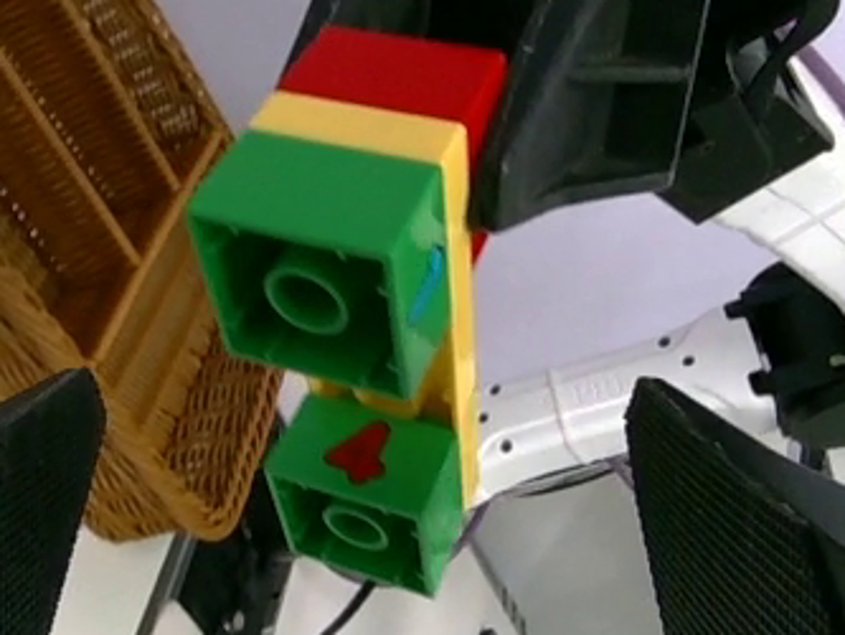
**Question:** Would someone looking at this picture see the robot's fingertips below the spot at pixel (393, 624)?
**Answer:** no

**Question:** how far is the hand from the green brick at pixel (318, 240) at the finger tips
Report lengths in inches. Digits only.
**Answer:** 1.3

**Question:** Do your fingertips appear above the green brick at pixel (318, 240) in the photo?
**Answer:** no

